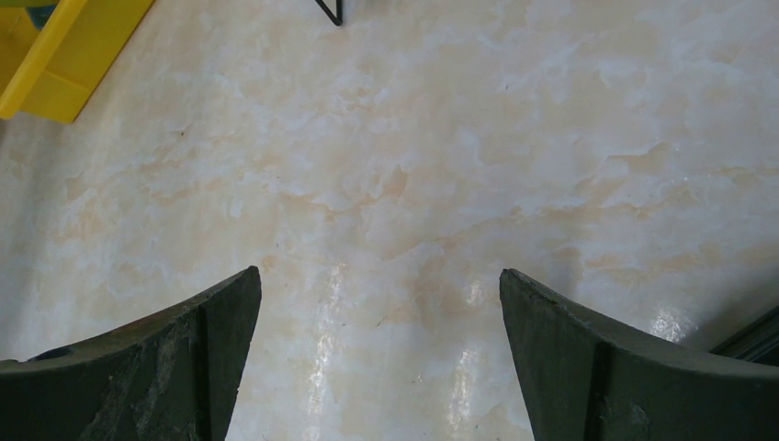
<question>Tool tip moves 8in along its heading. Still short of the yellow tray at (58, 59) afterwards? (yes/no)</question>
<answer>Yes.</answer>
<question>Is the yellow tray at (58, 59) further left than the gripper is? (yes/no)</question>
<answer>Yes.</answer>
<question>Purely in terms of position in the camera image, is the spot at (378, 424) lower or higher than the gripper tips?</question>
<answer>Lower.</answer>
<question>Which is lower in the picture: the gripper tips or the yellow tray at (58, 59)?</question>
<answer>The gripper tips.</answer>
